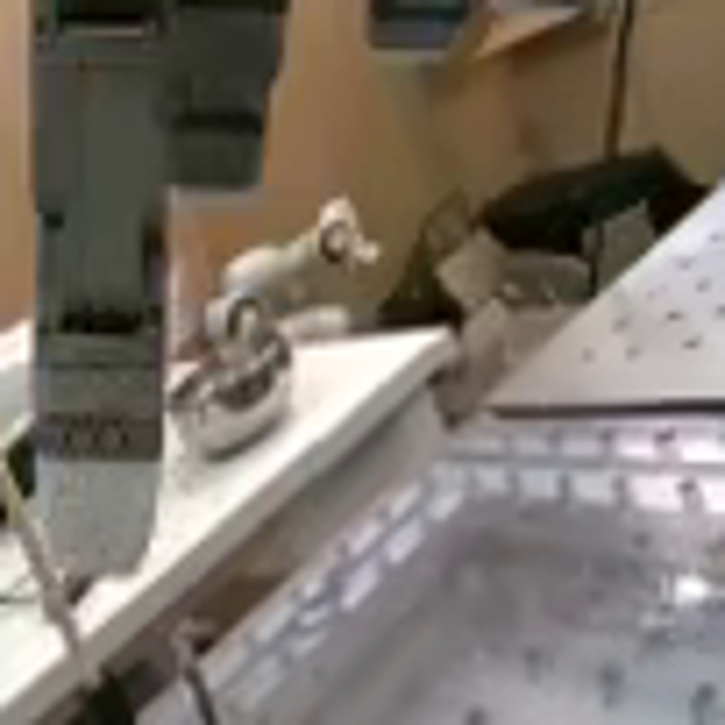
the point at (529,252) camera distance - 2670 mm
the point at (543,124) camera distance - 3192 mm
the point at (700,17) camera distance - 2754 mm
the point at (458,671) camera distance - 294 mm
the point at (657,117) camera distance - 2920 mm
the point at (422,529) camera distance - 382 mm
